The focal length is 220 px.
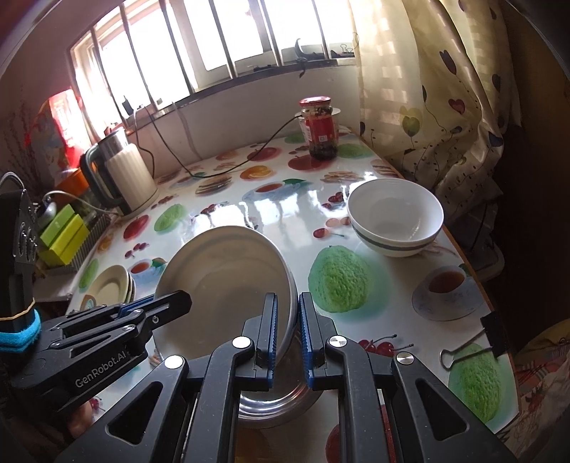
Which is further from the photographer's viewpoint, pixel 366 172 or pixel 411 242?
pixel 366 172

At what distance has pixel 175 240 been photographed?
1.193ft

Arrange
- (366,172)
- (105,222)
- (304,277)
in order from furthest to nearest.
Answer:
1. (105,222)
2. (366,172)
3. (304,277)

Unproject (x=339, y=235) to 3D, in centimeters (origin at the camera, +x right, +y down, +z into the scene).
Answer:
(7.3, -0.8, 28.3)

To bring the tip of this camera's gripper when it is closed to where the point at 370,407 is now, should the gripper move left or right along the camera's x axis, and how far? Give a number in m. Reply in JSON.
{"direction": "right", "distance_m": 0.022}

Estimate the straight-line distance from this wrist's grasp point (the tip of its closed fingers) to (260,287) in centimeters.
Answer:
2.7

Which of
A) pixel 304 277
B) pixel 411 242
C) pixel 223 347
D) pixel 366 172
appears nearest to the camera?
pixel 223 347

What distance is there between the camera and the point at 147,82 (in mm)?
455

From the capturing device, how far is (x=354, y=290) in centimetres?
22.2

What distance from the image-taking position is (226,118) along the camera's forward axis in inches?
22.65

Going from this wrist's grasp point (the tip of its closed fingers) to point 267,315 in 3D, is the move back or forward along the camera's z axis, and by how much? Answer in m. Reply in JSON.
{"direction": "back", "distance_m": 0.031}

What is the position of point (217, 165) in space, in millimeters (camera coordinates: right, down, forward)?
(-190, -218, 576)

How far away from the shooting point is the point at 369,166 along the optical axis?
1.280ft

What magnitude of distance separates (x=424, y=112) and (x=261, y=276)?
0.526 m

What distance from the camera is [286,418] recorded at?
0.396 ft

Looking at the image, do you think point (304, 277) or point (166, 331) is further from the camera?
point (304, 277)

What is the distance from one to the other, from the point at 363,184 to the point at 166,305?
0.243 m

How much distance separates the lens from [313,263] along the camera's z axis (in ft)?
0.854

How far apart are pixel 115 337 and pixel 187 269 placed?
0.089 meters

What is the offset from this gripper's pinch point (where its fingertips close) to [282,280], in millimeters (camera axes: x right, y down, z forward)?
(-3, -12, 7)

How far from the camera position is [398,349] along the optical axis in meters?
0.164

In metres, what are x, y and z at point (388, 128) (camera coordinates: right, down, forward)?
(0.263, -0.285, 0.454)

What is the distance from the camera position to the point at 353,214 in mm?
230

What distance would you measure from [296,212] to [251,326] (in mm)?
263

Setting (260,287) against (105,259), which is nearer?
(260,287)

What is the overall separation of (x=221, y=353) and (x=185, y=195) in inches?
19.62

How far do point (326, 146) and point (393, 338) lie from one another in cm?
38.7
